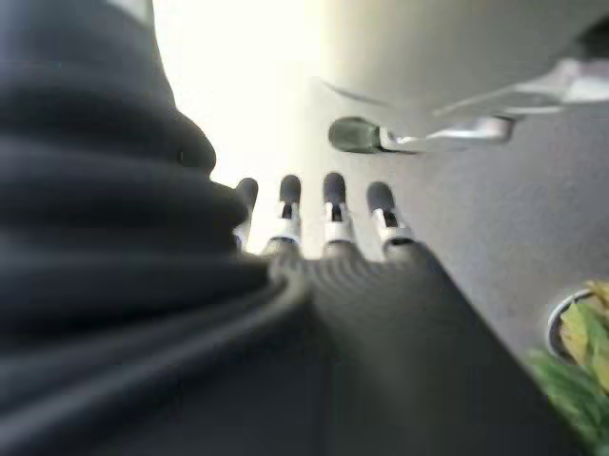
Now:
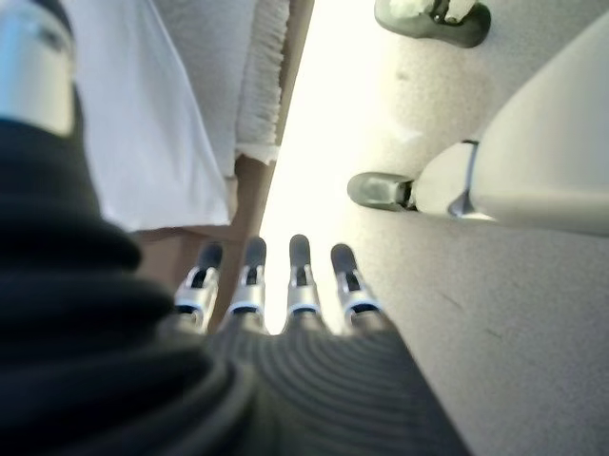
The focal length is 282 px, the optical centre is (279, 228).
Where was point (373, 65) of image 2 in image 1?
[201, 79]
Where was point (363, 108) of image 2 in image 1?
[208, 115]
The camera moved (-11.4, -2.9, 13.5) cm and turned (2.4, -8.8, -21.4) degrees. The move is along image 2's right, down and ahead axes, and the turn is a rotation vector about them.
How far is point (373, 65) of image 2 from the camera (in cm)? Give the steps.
In image 1: (201, 79)
Lens distortion: small
With the camera's turn undone = (201, 79) rotated by (-2.4, 8.8, 21.4) degrees = (301, 86)
Parallax in x = 301 - 373 = -72 px
Pixels from centre = 301 - 279 = 22 px
Depth = (focal length * move right - pixels from centre * move ahead) / parallax = (282 * (-11.4) - 22 * 13.5) / (-72) = (-3214.8 - 297) / (-72) = -3511.8 / (-72) = 48.8 cm
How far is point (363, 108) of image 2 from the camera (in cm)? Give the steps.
In image 1: (208, 115)
Lens distortion: small
With the camera's turn undone = (208, 115) rotated by (-2.4, 8.8, 21.4) degrees = (295, 120)
Parallax in x = 295 - 363 = -68 px
Pixels from centre = 295 - 279 = 16 px
Depth = (focal length * move right - pixels from centre * move ahead) / parallax = (282 * (-11.4) - 16 * 13.5) / (-68) = (-3214.8 - 216) / (-68) = -3430.8 / (-68) = 50.5 cm
